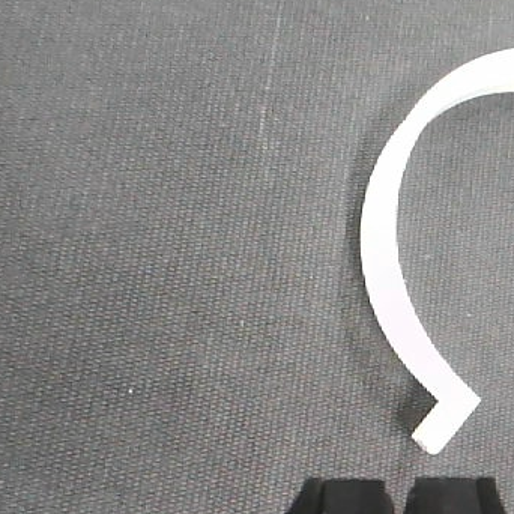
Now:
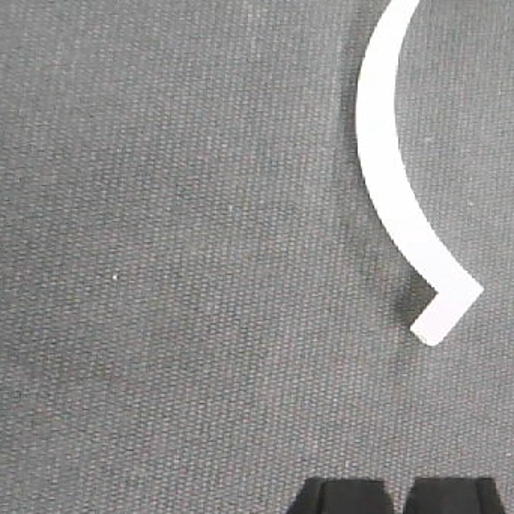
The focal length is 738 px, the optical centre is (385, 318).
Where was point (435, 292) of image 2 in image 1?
[435, 400]
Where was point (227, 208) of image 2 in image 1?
[239, 323]
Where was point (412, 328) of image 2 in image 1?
[413, 435]
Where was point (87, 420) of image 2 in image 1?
out of view
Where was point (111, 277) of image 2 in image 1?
[127, 391]
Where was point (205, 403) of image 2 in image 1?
[212, 513]
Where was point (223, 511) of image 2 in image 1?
out of view
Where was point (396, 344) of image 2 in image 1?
[397, 452]
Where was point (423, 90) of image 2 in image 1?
[422, 212]
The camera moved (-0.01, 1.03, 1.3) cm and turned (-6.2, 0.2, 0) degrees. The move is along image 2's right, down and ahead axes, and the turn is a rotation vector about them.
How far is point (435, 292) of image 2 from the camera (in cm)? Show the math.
In image 1: (435, 400)
Lens distortion: small
Without the rotation = (435, 400) rotated by (6.2, -0.2, 0) degrees = (432, 320)
Shift in y = 320 − 292 = 28 px
Pixels from centre = 320 − 318 = 2 px
Depth = (focal length × move down − pixels from centre × move ahead) ÷ shift = (738 × 1.03 − 2 × 1.3) ÷ 28 = (760.14 − 2.6) ÷ 28 = 757.54 ÷ 28 = 27.1 cm
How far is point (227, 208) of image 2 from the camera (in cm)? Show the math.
In image 1: (239, 323)
Lens distortion: small
Without the rotation = (239, 323) rotated by (6.2, -0.2, 0) degrees = (236, 243)
Shift in y = 243 − 208 = 35 px
Pixels from centre = 243 − 318 = -75 px
Depth = (focal length × move down − pixels from centre × move ahead) ÷ shift = (738 × 1.03 − (-75) × 1.3) ÷ 35 = (760.14 − (-97.5)) ÷ 35 = 857.64 ÷ 35 = 24.5 cm
